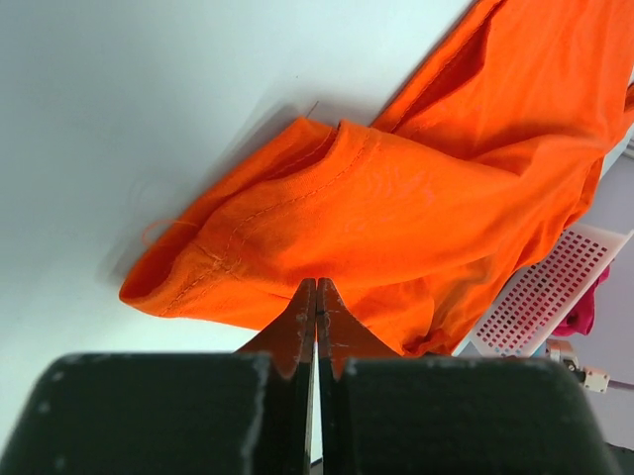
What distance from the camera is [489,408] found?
32 millimetres

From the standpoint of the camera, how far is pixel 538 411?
3.1cm

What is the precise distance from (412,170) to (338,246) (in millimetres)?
47

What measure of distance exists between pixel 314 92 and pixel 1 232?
0.096m

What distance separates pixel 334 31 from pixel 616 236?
699 mm

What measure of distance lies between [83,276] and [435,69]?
6.09 inches

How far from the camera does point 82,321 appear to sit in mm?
119

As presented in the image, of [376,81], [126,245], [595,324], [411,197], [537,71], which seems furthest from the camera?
[595,324]

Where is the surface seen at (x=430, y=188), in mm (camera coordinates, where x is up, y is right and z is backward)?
(24, 51, -180)

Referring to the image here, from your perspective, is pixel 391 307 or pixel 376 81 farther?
pixel 391 307

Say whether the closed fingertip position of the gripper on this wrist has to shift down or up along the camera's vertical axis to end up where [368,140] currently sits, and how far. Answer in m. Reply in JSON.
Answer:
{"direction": "up", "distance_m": 0.054}

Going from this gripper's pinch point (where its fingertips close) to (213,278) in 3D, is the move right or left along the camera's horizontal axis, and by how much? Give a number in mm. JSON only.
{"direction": "left", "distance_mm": 35}

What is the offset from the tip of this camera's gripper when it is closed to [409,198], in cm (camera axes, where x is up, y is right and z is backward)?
(3.7, 4.2, -2.7)

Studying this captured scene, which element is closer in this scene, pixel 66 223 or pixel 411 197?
pixel 66 223

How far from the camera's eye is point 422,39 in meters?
0.152

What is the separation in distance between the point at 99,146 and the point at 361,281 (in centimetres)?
14.3

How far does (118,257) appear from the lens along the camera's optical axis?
0.376 ft

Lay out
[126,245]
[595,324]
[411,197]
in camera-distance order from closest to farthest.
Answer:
[126,245] → [411,197] → [595,324]

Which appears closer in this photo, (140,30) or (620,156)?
(140,30)

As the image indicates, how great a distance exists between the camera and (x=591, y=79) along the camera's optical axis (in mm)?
318

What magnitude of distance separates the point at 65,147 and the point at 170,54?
0.107 feet

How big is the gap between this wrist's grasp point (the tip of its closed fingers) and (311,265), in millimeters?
22

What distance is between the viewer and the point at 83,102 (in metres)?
0.085

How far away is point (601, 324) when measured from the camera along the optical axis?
2.696ft

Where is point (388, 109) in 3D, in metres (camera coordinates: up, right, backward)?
(0.055, 0.028, -0.161)

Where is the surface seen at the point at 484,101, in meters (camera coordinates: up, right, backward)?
(0.074, 0.088, -0.205)

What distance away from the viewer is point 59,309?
111 mm
